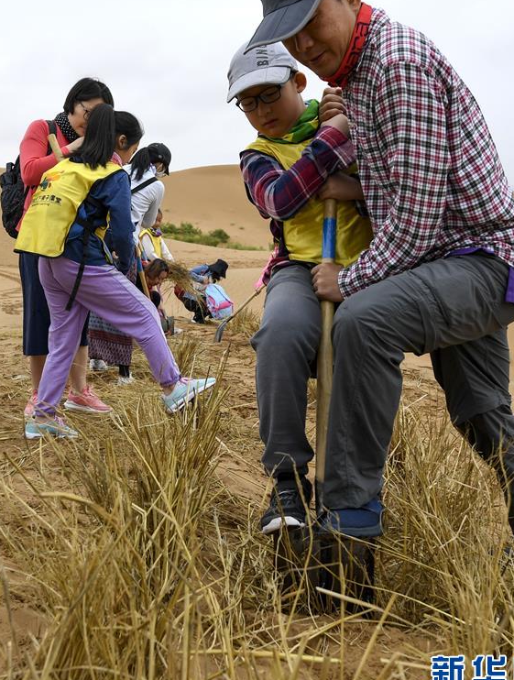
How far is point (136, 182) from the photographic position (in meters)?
5.74

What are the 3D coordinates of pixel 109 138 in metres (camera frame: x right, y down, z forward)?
(-0.77, -1.05, 3.90)

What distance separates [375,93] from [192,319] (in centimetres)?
729

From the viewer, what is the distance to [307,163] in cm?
247

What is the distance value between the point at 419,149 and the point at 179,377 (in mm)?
2259

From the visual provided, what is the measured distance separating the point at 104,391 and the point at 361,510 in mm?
3292

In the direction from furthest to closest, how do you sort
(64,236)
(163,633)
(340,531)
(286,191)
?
1. (64,236)
2. (286,191)
3. (340,531)
4. (163,633)

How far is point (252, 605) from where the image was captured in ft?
6.95

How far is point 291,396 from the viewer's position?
226 cm

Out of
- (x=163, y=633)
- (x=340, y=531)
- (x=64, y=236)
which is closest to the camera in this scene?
(x=163, y=633)

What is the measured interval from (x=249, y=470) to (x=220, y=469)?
5.4 inches

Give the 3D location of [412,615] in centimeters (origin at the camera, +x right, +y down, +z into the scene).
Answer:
(44, 77, 213)

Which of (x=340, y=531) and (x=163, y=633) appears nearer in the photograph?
(x=163, y=633)

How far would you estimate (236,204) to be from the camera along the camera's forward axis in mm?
64015

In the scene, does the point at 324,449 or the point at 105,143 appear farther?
the point at 105,143

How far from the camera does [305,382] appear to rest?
2.31 m

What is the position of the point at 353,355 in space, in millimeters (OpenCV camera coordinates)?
(270, 42, 2106)

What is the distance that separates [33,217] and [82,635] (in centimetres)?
265

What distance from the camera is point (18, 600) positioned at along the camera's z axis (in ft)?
6.76

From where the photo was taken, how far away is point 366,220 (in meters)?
2.63

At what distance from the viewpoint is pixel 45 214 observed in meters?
3.73

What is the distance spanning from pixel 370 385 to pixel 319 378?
1.07 feet

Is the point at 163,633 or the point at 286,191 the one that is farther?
the point at 286,191
